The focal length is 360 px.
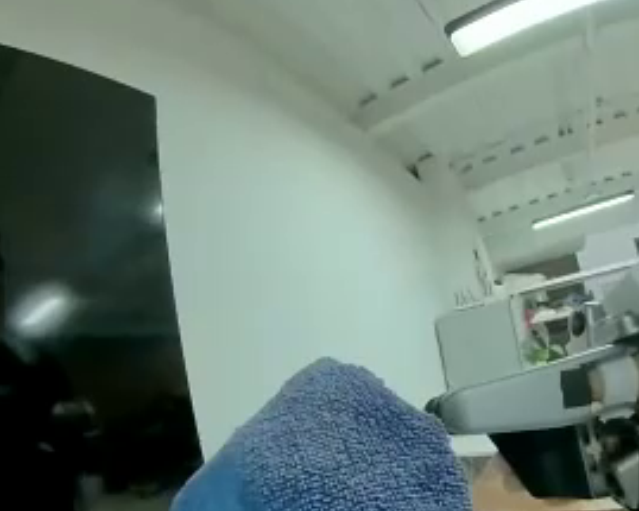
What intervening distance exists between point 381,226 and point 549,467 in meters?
1.936

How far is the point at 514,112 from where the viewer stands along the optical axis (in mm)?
2633

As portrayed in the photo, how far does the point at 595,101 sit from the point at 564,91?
1.219 feet

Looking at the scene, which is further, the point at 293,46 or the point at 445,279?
the point at 445,279

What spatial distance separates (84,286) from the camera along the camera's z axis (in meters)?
0.360

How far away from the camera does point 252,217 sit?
127.7cm

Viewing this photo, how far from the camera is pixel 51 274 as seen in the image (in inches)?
13.19

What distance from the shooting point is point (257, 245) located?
48.82 inches

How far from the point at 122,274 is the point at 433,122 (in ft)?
8.866

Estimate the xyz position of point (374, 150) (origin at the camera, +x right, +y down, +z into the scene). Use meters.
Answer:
(0.356, -0.704, 2.474)

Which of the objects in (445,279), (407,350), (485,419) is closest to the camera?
(485,419)

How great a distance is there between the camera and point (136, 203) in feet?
1.502

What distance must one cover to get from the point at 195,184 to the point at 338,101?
151.7 centimetres

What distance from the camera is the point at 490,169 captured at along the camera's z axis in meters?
3.339

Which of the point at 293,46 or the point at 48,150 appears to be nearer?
the point at 48,150

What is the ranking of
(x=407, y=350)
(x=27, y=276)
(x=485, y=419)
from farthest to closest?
(x=407, y=350) → (x=27, y=276) → (x=485, y=419)

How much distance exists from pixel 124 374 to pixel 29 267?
0.151 meters

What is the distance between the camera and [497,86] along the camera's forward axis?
7.715ft

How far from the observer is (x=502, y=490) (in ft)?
3.020

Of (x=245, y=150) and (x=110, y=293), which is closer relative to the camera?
(x=110, y=293)

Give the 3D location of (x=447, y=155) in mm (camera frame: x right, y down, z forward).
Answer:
(1082, -895, 3122)

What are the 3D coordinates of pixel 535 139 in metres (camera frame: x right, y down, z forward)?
(1.847, -1.117, 2.990)

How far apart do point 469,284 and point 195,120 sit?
2227 millimetres
